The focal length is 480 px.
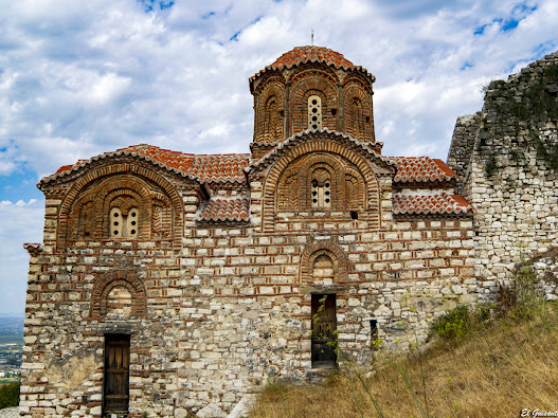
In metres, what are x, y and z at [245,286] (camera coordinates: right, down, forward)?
(-0.77, 1.76, 11.02)

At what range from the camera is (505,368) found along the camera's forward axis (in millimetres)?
6505

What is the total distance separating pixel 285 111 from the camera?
525 inches

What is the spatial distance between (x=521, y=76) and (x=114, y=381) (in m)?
12.5

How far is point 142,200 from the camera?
1148cm

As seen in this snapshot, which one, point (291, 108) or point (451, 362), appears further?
point (291, 108)

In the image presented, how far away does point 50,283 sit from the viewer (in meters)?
11.1

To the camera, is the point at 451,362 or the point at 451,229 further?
the point at 451,229

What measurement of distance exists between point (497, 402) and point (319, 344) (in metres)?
6.08

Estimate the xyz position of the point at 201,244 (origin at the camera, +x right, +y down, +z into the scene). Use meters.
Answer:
(-1.80, 0.84, 11.25)

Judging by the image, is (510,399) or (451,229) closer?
(510,399)

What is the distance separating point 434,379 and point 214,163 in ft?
26.6

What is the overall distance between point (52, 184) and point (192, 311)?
4.45 m

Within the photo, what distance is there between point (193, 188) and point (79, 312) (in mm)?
3756

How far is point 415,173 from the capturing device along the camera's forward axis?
1223cm

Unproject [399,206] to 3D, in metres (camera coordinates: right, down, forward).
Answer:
(2.84, -0.05, 11.26)

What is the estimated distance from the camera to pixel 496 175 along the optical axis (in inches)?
475

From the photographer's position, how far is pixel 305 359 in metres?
10.7

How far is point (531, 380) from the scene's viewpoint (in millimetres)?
5269

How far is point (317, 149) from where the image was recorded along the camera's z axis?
11.6 m

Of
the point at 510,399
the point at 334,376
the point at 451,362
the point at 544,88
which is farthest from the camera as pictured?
the point at 544,88

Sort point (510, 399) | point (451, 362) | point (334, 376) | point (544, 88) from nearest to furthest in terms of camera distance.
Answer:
point (510, 399) → point (451, 362) → point (334, 376) → point (544, 88)

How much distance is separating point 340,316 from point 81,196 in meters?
6.69
